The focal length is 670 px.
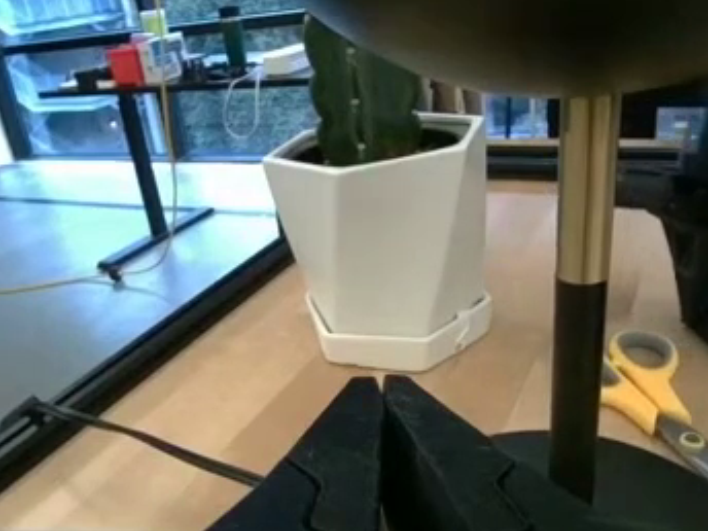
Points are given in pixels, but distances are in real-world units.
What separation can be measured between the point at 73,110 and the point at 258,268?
4383 millimetres

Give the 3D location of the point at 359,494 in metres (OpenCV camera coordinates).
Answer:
(0.000, 0.023, 0.066)

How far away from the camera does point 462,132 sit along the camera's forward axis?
426mm

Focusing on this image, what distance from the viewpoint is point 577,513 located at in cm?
6.3

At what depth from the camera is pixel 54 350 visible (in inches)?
92.81

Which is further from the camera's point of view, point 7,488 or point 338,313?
point 338,313

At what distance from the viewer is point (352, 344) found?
1.439ft

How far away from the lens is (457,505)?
0.065 m

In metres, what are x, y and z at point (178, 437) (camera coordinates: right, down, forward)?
(-0.106, 0.103, 0.389)

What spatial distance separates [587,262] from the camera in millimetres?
200

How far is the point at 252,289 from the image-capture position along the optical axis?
1.888ft

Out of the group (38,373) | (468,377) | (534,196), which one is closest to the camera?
(468,377)

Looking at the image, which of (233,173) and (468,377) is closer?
(468,377)

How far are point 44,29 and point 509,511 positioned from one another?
15.570 ft

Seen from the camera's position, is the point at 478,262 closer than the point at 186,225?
Yes

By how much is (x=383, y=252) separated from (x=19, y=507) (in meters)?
0.248

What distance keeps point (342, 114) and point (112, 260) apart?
9.269 ft

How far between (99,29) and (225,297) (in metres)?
4.026

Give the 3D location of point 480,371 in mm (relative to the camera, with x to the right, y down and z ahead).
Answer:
(80, 68, 428)

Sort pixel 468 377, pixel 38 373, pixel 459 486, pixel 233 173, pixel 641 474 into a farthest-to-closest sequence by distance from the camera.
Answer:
pixel 233 173
pixel 38 373
pixel 468 377
pixel 641 474
pixel 459 486

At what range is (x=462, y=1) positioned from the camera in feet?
0.427

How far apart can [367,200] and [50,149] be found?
4.807 meters

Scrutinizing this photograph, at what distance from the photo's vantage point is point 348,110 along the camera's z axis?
1.319 feet
